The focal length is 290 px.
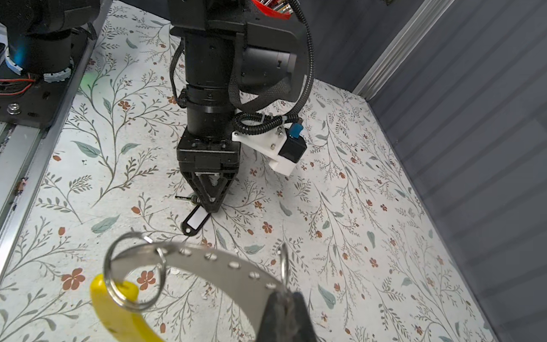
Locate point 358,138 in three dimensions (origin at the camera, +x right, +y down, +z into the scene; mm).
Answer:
(217, -80, 717)

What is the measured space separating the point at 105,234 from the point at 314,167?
0.361 m

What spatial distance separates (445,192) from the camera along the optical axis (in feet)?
2.214

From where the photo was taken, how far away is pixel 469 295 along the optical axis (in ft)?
1.838

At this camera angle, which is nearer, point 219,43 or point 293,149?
point 219,43

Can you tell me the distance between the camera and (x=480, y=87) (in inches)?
24.63

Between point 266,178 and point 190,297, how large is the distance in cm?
21.0

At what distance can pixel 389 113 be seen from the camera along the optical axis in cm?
85.3

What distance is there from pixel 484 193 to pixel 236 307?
56.9 centimetres

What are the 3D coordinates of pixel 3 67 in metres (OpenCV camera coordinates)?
(-0.337, -0.123, 0.364)

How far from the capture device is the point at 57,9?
1.006 ft

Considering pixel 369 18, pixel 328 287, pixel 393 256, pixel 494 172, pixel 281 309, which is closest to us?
pixel 281 309

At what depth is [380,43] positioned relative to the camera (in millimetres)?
808

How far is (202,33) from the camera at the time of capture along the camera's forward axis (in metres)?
0.265

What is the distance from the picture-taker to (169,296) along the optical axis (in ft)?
1.044

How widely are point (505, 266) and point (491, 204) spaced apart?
114 mm

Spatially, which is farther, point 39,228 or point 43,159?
point 43,159

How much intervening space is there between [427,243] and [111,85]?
0.646 m

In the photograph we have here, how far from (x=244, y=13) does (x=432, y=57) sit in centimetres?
68.3

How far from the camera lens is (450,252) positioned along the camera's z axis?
630 mm

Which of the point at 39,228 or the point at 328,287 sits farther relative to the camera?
the point at 328,287

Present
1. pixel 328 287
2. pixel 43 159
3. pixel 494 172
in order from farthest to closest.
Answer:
pixel 494 172 > pixel 328 287 > pixel 43 159

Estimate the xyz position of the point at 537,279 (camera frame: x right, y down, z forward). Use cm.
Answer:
(48.0, 18.2, 51.0)
